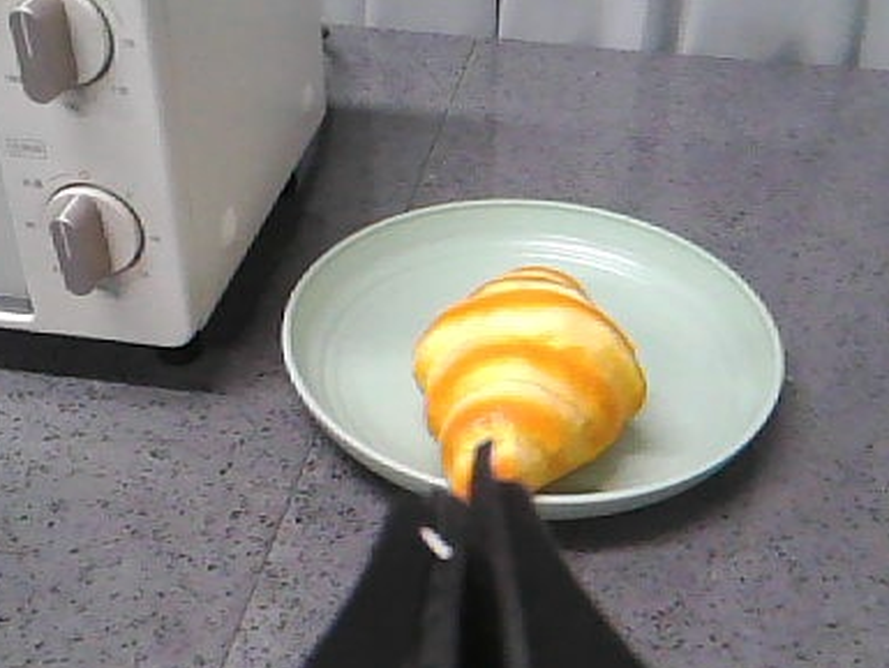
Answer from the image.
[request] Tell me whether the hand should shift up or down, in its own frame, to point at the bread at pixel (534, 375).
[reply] For pointing at the bread at pixel (534, 375), the required vertical shift in gripper coordinates is down.
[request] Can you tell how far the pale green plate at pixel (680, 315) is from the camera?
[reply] The camera is 485 mm from the pale green plate at pixel (680, 315).
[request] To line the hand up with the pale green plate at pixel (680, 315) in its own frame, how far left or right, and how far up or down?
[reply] To center the pale green plate at pixel (680, 315) on the tool axis, the gripper moves 96 mm right and 119 mm down.
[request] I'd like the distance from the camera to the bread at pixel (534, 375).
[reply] It's 376 mm away.
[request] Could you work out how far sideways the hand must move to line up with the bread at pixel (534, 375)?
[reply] 26 mm right, roughly.
